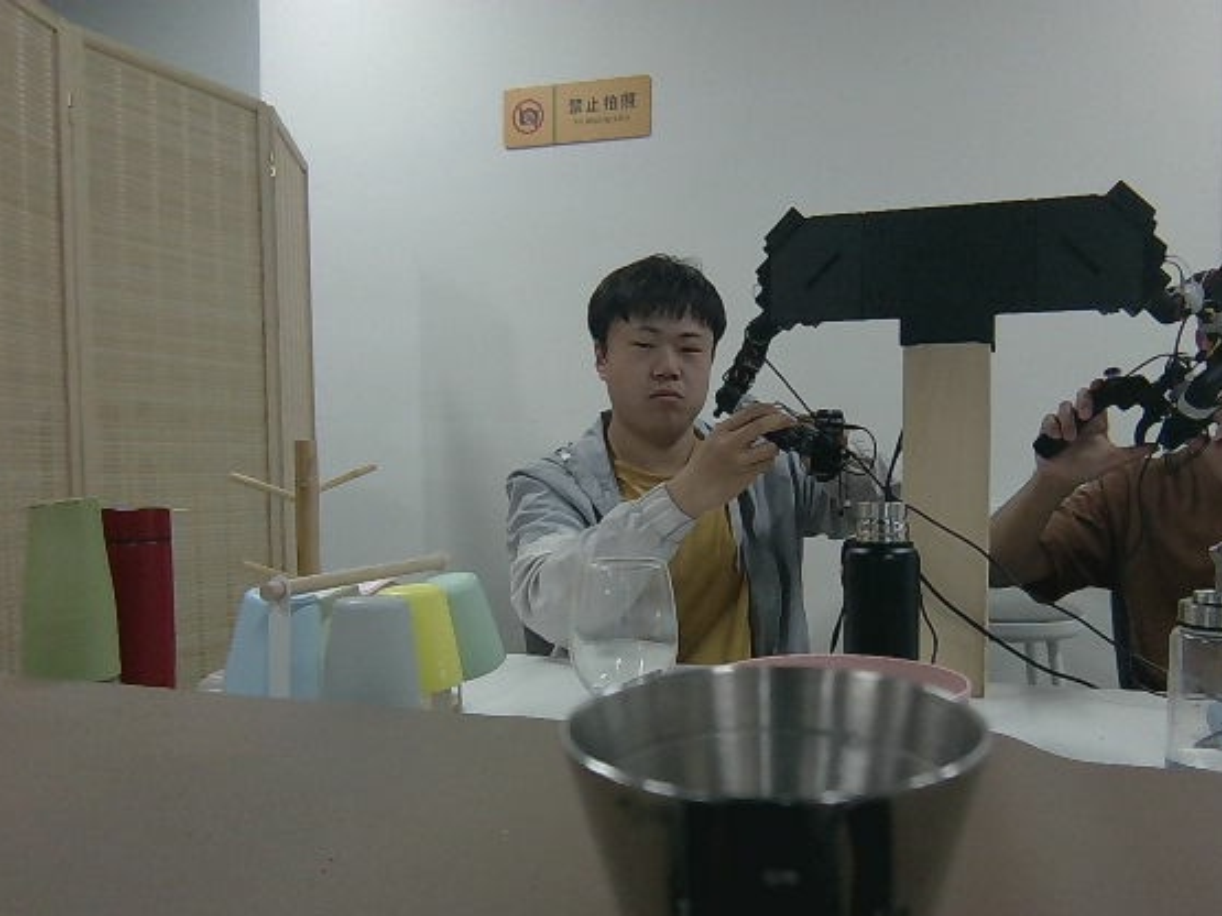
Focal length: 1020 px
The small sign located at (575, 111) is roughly 0.5 feet across.
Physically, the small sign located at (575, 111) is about 1.3 feet in length.
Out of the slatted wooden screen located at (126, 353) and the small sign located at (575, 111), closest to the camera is the slatted wooden screen.
